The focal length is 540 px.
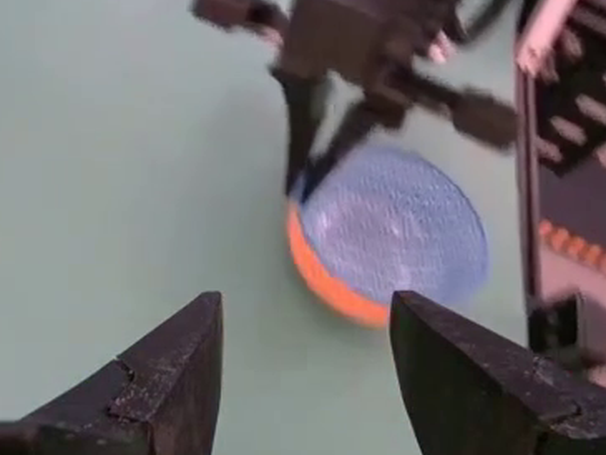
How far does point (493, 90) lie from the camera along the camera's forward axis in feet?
1.786

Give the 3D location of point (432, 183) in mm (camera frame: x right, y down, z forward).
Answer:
(85, -29, 365)

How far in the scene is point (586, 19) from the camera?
62.9 centimetres

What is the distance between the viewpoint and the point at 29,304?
0.909ft

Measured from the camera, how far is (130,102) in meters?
0.366

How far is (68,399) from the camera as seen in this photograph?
0.062 metres

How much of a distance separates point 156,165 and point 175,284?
0.282 feet

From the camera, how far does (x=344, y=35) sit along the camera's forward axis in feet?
0.779

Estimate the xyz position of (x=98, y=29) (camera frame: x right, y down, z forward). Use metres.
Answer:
(-0.151, -0.147, 0.383)

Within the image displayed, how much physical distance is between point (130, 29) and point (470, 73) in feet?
1.076

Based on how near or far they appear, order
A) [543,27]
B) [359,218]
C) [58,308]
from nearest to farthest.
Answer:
[58,308], [359,218], [543,27]

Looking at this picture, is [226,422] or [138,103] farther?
[138,103]

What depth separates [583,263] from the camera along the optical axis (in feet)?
4.918

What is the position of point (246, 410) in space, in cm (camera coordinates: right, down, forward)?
(-3.2, 10.4, 30.2)

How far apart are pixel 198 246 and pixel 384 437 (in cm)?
16.4

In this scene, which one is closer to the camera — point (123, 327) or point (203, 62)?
point (123, 327)

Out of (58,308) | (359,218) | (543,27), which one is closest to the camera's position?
(58,308)

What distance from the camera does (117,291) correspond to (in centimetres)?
30.2

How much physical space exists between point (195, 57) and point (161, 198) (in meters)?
0.132

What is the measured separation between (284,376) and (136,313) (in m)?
0.095

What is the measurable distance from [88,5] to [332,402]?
0.332 m

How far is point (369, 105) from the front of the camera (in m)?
0.294
